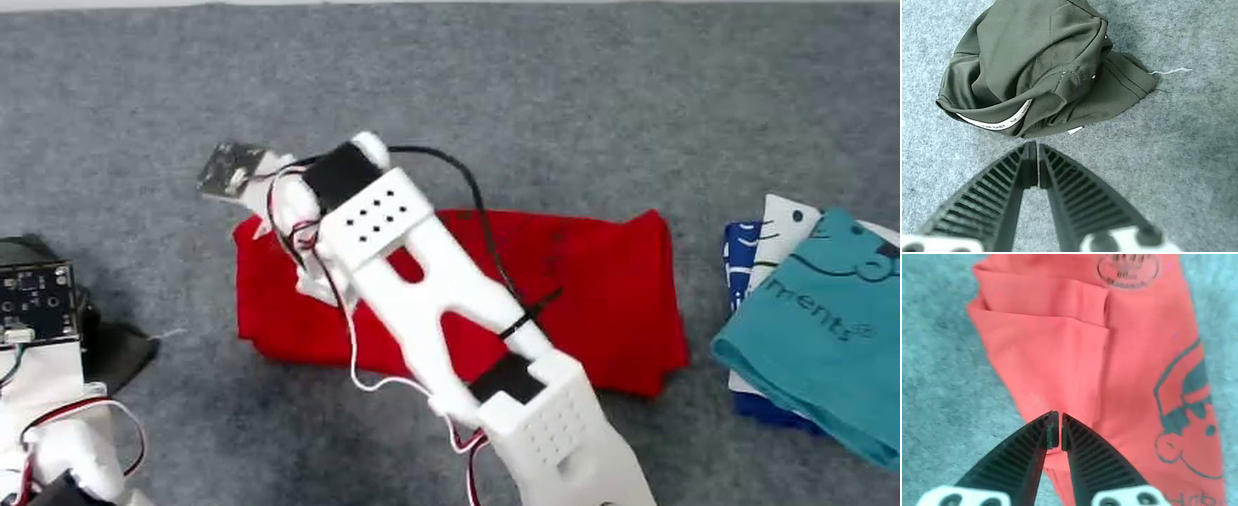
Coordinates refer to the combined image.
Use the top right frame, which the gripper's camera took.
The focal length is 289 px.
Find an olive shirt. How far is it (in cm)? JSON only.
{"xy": [1035, 54], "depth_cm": 19.8}
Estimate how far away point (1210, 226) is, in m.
0.20
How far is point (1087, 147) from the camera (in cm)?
24.7
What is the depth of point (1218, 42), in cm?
22.5
